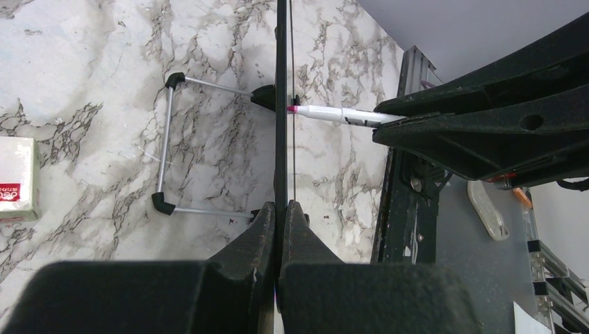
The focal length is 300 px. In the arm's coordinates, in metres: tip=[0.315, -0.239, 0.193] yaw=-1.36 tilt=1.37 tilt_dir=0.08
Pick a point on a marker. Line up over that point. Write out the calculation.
Marker: at (342, 115)
Spot straight below the gripper: (184, 261)
Offset right in the picture ~ 0.034 m
Offset up in the picture ~ 0.062 m
Picture right, in the arm's axes = (cos(yaw), sin(yaw)) = (cos(-1.36), sin(-1.36)) = (0.209, -0.978)
Picture up, in the arm's axes = (-sin(yaw), cos(yaw)) = (0.978, 0.209)
Move = offset right * picture right + offset up * picture up = 0.034 * (0.209, -0.978) + 0.062 * (0.978, 0.209) = (0.068, -0.020) m
Goal = tip + move = (0.315, -0.239) + (0.068, -0.020) = (0.383, -0.259) m
Length of the move = sqrt(0.068**2 + (-0.020)**2) = 0.071 m
Lined up before moving (within 0.02 m)? 0.071 >= 0.02, so no
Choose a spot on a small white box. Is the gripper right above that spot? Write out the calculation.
Small white box: at (19, 149)
Spot straight below the gripper: (184, 261)
Offset right in the picture ~ -0.135 m
Offset up in the picture ~ 0.058 m
Picture right, in the arm's axes = (cos(yaw), sin(yaw)) = (cos(-1.36), sin(-1.36)) = (0.209, -0.978)
Picture up, in the arm's axes = (-sin(yaw), cos(yaw)) = (0.978, 0.209)
Move = offset right * picture right + offset up * picture up = -0.135 * (0.209, -0.978) + 0.058 * (0.978, 0.209) = (0.029, 0.144) m
Goal = tip + move = (0.315, -0.239) + (0.029, 0.144) = (0.344, -0.095) m
Length of the move = sqrt(0.029**2 + 0.144**2) = 0.147 m
Lined up (within 0.02 m)? 0.147 >= 0.02, so no
